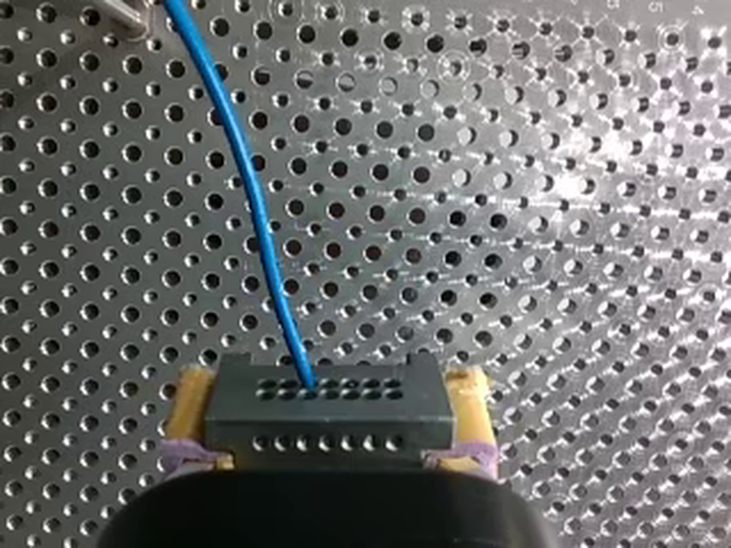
1. Which is the more faraway one, the grey rectangular connector block seen at (314, 414) or the shiny perforated metal table seen at (567, 229)?
the shiny perforated metal table
2. Tell me the distance from the camera to the spot at (44, 361).
34.3 cm
3. Measure the shiny perforated metal table seen at (567, 229) to the grey rectangular connector block seen at (314, 414), straight line.
26.1 cm
4. What's the camera's distance to the spot at (135, 455)?
35.5 cm
5. Determine the distance from the spot at (725, 30) to the spot at (158, 293).
29.7 cm
